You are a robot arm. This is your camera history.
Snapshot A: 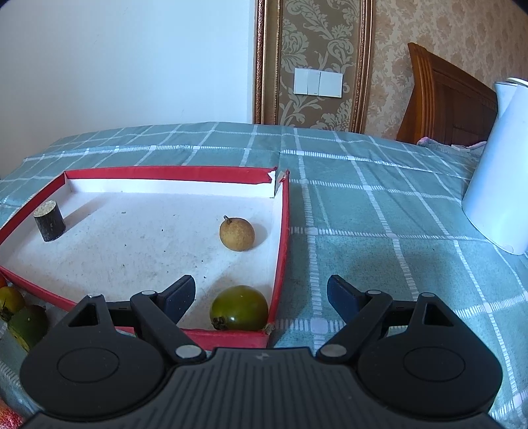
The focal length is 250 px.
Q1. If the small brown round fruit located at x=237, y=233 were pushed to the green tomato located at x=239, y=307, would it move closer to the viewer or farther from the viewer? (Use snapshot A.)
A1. closer

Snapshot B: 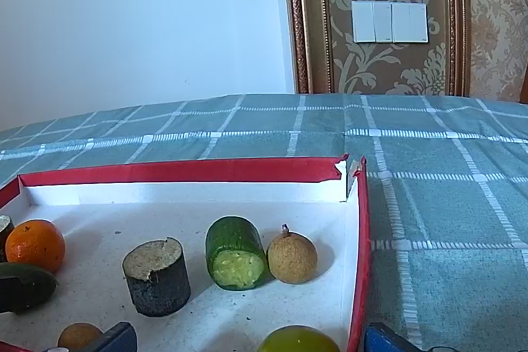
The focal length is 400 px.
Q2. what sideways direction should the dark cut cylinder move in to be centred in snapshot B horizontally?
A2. right

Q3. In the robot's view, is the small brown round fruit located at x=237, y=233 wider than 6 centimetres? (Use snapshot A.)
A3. No

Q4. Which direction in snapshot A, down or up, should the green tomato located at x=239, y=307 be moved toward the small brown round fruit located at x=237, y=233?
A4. up

